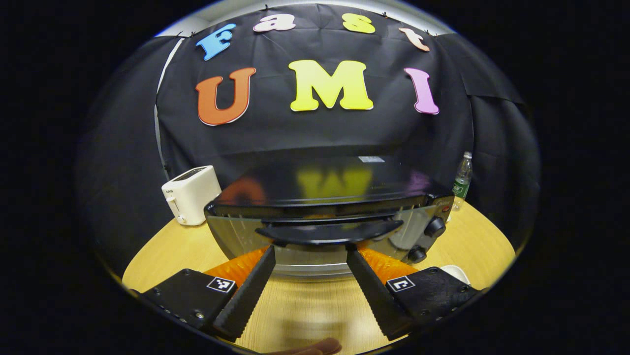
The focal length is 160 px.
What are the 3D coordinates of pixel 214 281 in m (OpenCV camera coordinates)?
(-0.060, 0.070, 0.061)

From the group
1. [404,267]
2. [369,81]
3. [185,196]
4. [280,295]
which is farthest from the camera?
[369,81]

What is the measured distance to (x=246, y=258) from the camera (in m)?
0.11

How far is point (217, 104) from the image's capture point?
51.9 centimetres

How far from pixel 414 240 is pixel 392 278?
0.13 m

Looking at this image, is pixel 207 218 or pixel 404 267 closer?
pixel 404 267

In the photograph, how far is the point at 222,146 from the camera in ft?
1.91

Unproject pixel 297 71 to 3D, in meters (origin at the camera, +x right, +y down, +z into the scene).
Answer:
(-0.065, -0.502, 0.493)

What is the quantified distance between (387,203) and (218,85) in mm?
791

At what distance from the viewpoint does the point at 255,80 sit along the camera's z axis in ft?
1.62

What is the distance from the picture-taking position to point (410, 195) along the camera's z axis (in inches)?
5.88

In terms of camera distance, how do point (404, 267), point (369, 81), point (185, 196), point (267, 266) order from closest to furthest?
point (404, 267), point (267, 266), point (185, 196), point (369, 81)

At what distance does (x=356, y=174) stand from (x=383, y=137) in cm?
46.6

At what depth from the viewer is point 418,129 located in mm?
563

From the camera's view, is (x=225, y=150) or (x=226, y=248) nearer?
(x=226, y=248)

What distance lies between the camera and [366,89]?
52.0cm

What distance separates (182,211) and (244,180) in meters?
0.30

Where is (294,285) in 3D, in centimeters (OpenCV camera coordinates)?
(-3.3, 21.0, 21.7)

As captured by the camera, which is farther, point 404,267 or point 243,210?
point 243,210

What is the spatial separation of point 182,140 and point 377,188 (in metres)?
0.83

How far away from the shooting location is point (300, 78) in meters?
0.51

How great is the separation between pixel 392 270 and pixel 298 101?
0.63 metres

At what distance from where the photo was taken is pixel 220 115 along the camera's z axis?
1.754ft
